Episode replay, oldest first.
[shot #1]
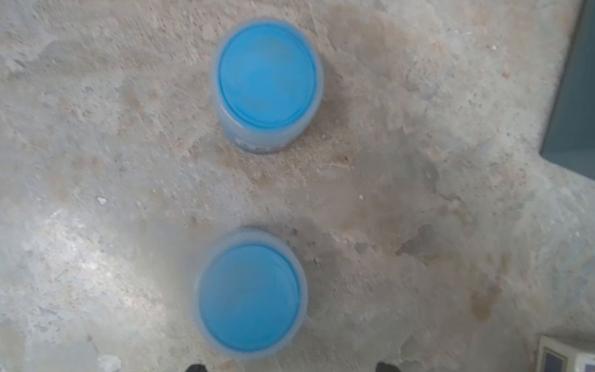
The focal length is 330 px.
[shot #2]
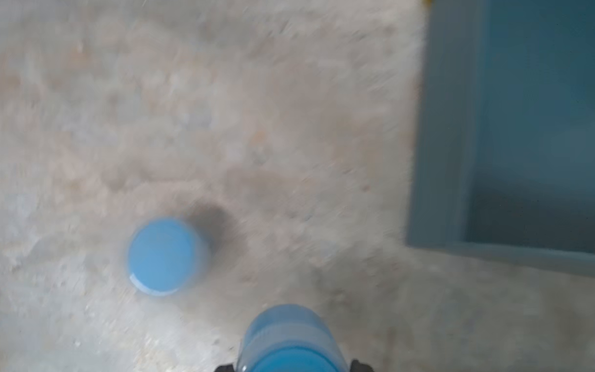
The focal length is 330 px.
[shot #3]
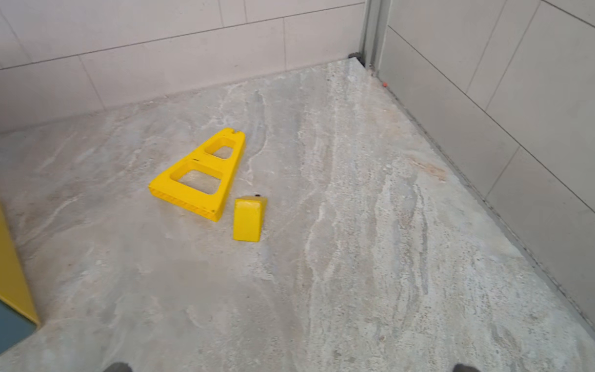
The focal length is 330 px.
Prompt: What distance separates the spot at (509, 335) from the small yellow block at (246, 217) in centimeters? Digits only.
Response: 26.7

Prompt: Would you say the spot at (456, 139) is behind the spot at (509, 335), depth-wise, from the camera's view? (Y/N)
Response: Y

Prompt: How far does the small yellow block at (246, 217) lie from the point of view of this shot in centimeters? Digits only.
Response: 35.5

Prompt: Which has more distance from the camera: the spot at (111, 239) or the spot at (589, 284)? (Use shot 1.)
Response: spot at (589, 284)

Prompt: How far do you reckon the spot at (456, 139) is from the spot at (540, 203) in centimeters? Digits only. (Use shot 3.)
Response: 13.3

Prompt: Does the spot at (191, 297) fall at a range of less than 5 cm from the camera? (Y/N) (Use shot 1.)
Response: N

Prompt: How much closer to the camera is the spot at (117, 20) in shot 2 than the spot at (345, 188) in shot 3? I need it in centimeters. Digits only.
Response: 20.1

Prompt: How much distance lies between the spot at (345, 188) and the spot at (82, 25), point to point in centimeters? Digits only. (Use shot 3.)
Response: 38.9

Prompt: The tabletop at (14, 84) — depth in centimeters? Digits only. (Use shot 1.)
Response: 11.8

